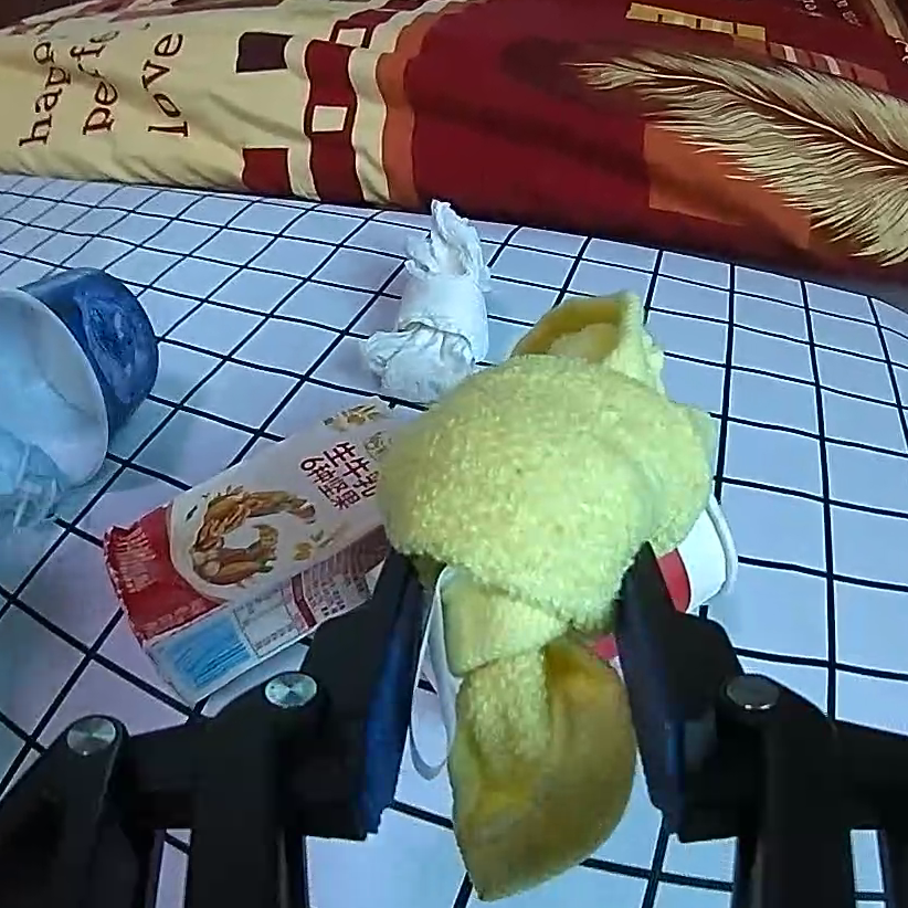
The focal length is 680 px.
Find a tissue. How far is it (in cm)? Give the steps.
Location: (437, 340)
Edges: (403, 292), (487, 331)
Apparent size = sqrt((487 - 403)^2 + (331 - 292)^2) = 93 px
Actual size: about 4.1 cm
Distance from the camera = focal length * actual size / apparent size = 680 * 4.1 / 93 = 30.0 cm
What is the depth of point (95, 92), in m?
0.487
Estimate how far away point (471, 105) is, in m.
0.422
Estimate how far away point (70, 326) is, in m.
0.202
